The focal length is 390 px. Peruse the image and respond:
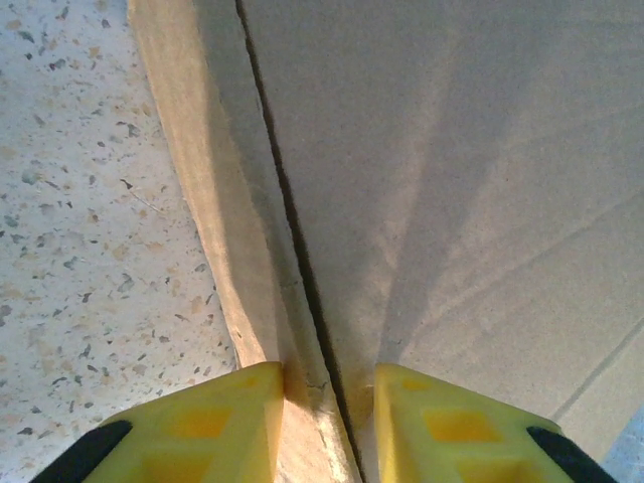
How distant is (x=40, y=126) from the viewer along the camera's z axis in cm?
9.7

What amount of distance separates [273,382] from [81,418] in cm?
5.8

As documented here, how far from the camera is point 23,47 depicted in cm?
9.5

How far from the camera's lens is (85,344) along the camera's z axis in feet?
0.336

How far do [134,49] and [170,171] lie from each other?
35 millimetres

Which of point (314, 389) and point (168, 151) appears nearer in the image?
point (314, 389)

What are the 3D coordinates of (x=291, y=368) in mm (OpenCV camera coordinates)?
(-7, 29, 90)

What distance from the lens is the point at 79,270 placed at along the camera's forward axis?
4.01 inches

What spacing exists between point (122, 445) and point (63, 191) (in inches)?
2.69

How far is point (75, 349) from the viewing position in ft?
0.332

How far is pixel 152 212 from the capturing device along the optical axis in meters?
0.112

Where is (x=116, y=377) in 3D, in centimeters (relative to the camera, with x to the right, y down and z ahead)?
(-5.6, 3.8, 10.7)

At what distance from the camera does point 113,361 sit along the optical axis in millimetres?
106

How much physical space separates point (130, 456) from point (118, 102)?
90mm

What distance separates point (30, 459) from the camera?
0.096m

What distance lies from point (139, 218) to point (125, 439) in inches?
2.50

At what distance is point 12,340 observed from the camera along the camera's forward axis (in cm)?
9.4

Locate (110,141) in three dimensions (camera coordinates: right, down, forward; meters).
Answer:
(-0.058, -0.027, 0.106)

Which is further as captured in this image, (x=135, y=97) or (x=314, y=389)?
(x=135, y=97)

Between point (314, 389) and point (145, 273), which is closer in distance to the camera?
point (314, 389)
